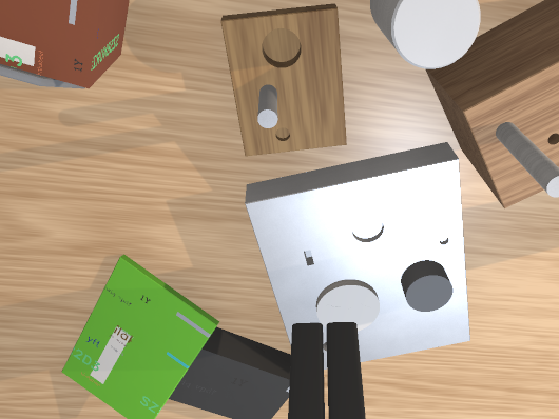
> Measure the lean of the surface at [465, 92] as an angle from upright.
0°
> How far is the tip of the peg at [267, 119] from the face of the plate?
4.1 centimeters
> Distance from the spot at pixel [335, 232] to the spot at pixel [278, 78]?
10.6 centimeters
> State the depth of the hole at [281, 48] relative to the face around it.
1.3 centimeters
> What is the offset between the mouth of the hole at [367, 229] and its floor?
0.5 centimeters
